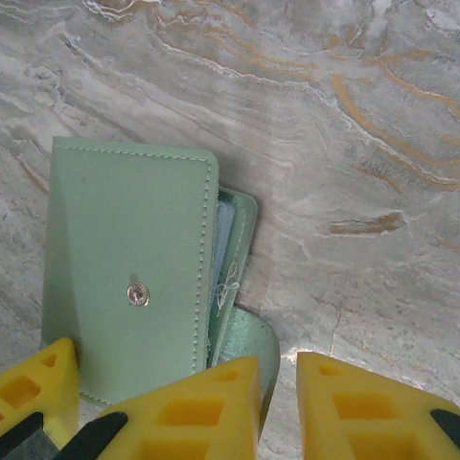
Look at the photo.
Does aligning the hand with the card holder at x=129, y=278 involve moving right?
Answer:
No.
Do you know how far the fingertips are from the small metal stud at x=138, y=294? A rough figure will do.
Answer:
0.06 m.
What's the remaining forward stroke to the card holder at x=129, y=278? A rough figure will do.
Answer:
0.04 m.
